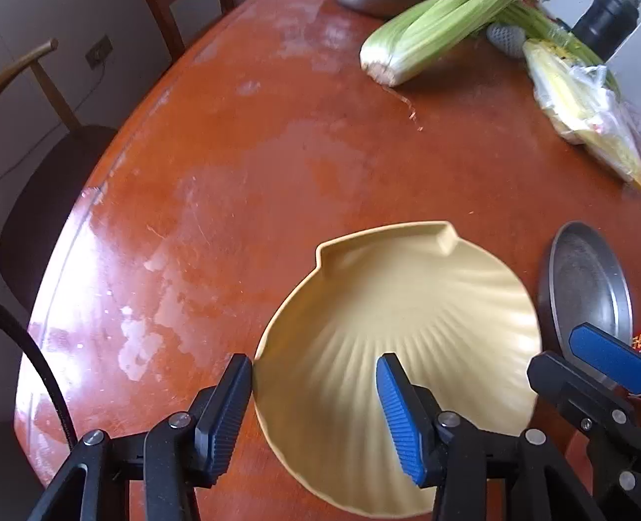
depth to point (134, 143): 17.7 centimetres
range the table at (230, 174) to point (217, 275): 6.4 centimetres
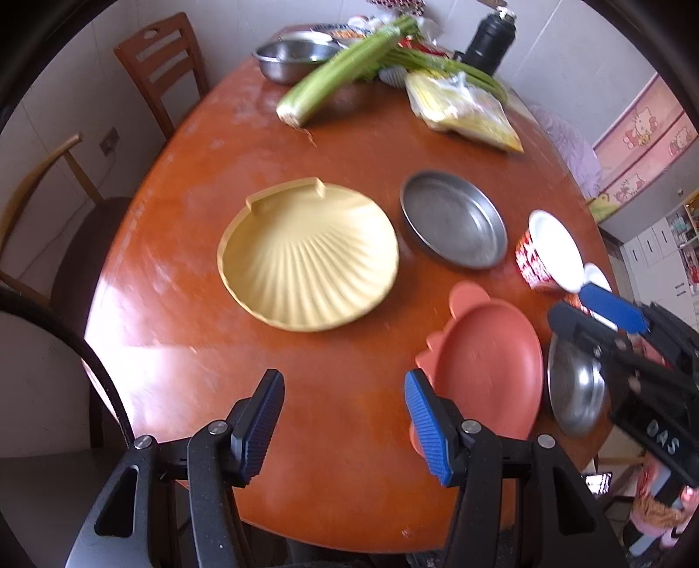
depth to the shallow steel pan at (455, 232): 28.2 centimetres
range the round orange-brown table at (184, 332) to the yellow shell-shaped plate at (308, 256): 13.1 centimetres
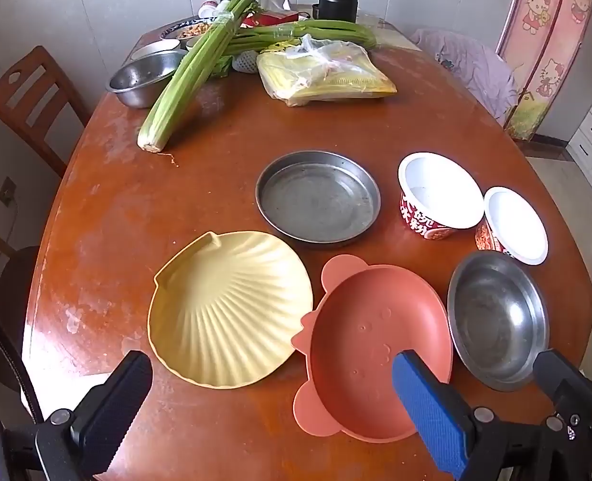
depth to the table at (200, 182): 35.0 centimetres
range the bagged yellow packet at (324, 72) to the yellow shell plate at (229, 307): 37.1 centimetres
